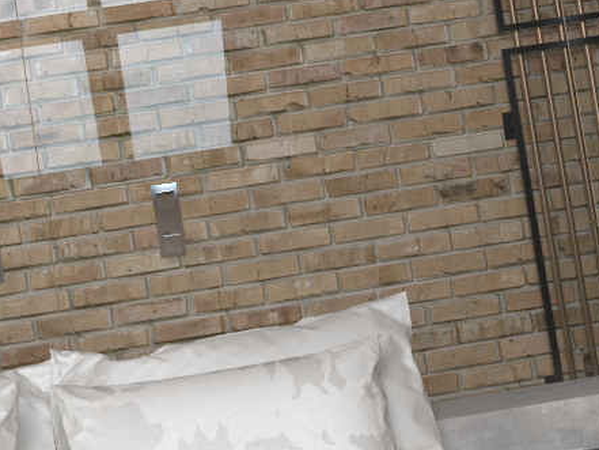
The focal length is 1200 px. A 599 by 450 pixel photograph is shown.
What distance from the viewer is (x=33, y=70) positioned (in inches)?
118

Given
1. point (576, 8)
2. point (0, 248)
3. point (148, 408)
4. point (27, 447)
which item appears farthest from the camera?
point (576, 8)

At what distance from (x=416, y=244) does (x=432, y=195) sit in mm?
133

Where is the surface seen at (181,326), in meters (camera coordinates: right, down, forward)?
(-0.30, 0.26, 3.08)

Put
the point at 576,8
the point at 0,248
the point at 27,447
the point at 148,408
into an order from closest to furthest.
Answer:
the point at 148,408 < the point at 27,447 < the point at 0,248 < the point at 576,8

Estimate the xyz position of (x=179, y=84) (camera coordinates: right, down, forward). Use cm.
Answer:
(-31, -36, 306)

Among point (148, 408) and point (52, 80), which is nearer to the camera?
point (148, 408)

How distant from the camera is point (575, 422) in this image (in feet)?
9.85

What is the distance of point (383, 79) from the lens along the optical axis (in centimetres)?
313

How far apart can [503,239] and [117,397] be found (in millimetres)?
1144

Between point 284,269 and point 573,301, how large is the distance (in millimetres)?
754

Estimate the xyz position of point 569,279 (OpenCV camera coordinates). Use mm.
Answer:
(694, 136, 3208)

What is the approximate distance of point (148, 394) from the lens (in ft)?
8.44

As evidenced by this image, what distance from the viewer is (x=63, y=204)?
9.94 ft

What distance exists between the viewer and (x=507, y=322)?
319 centimetres

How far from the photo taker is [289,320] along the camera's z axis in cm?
311

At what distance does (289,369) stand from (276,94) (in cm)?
80

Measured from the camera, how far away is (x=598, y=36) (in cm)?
421

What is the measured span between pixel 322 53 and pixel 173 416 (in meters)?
1.07

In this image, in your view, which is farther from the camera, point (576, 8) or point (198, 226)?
point (576, 8)

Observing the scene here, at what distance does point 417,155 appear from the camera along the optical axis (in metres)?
3.15

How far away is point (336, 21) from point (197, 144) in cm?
48

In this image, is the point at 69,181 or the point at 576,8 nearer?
the point at 69,181
